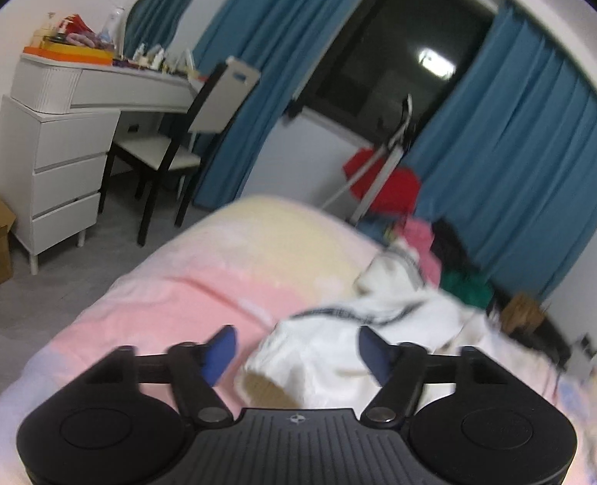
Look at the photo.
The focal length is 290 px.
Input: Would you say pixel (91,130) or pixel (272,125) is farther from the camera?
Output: Pixel (272,125)
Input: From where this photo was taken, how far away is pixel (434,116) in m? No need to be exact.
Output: 1.4 m
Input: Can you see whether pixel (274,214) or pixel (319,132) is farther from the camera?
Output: Pixel (319,132)
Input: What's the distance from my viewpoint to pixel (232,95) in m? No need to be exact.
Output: 1.1 m
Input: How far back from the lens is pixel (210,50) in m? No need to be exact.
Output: 1.5 m
